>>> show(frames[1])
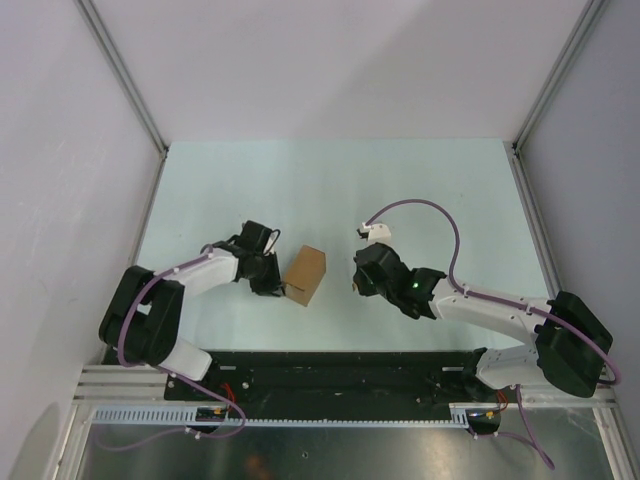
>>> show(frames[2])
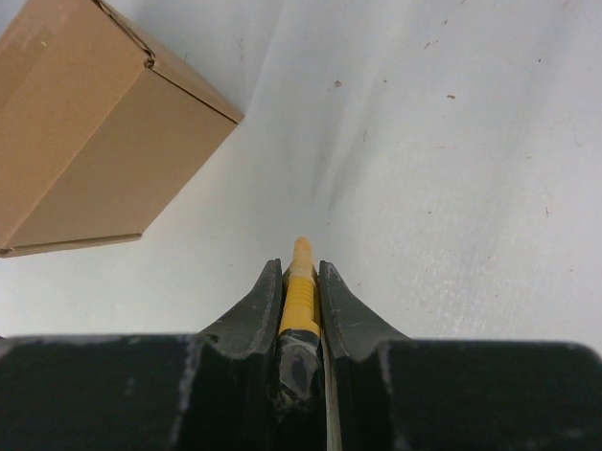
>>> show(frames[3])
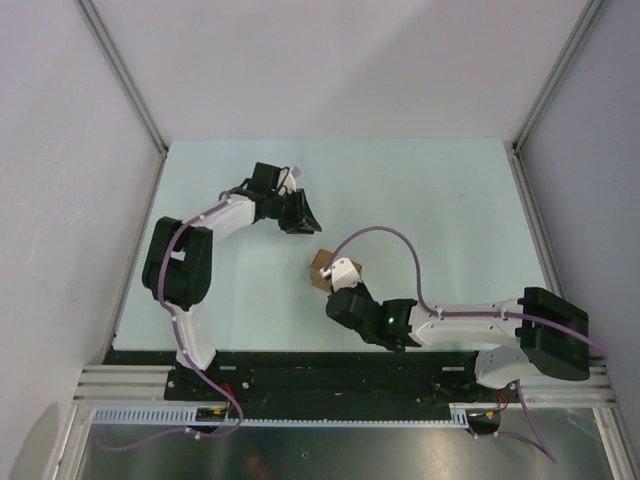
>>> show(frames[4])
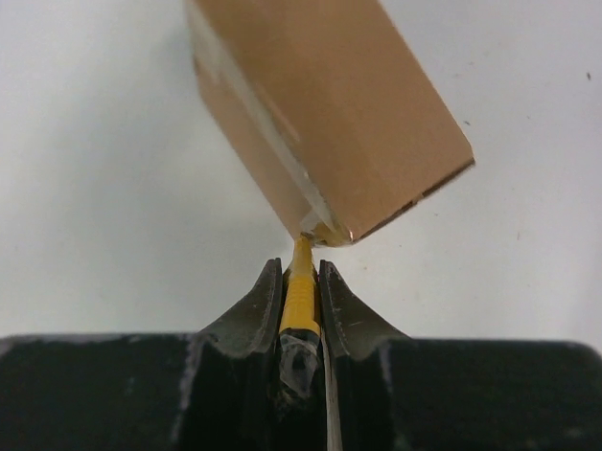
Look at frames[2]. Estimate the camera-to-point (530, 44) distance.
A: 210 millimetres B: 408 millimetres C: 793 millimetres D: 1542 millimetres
A
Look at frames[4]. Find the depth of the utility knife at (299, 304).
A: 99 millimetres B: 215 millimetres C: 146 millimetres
A
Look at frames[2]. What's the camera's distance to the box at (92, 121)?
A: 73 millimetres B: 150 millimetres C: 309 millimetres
B
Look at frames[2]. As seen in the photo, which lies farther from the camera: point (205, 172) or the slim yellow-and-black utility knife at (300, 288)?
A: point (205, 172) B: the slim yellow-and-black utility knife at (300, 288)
A
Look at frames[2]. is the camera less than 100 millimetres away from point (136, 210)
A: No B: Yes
A
